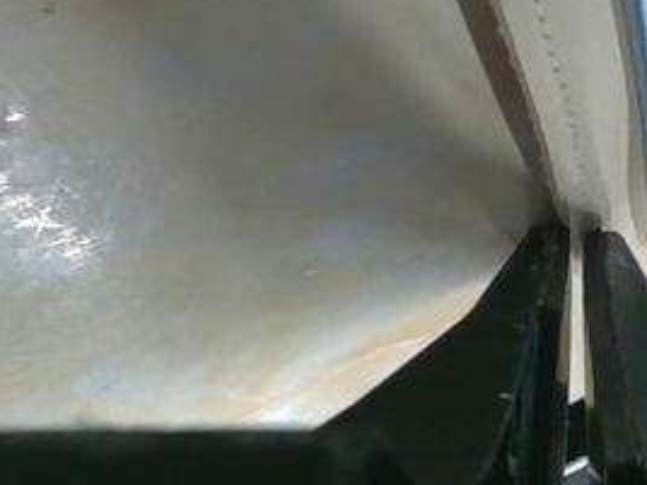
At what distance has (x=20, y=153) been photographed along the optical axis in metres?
0.10

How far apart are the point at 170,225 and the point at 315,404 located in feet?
0.19

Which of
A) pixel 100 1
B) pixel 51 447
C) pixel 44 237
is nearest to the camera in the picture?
pixel 51 447

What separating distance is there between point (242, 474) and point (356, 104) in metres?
0.08

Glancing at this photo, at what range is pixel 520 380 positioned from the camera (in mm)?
90

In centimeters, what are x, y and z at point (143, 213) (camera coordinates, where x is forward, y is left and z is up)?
(11.1, 1.7, 0.3)

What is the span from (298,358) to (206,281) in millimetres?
28

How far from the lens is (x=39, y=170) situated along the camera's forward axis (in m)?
0.10

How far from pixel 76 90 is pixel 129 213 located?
1.9 cm

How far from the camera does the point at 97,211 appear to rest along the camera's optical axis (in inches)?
4.27

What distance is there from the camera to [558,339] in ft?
0.32

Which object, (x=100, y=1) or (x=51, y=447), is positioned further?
(x=100, y=1)

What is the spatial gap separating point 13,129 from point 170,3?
1.8 centimetres

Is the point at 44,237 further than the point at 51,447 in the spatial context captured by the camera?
Yes

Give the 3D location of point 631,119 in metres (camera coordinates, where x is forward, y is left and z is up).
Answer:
(0.122, -0.037, 0.015)

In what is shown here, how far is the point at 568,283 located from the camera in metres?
0.13

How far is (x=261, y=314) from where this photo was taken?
0.447ft

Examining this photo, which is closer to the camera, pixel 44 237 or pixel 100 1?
pixel 100 1

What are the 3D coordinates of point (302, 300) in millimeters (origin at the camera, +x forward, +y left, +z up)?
(137, 2, -7)

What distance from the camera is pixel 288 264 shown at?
12.8cm

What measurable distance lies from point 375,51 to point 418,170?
2.3 cm

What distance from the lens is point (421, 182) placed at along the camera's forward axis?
0.12 m

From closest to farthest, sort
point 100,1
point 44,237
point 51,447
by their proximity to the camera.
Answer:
point 51,447 → point 100,1 → point 44,237
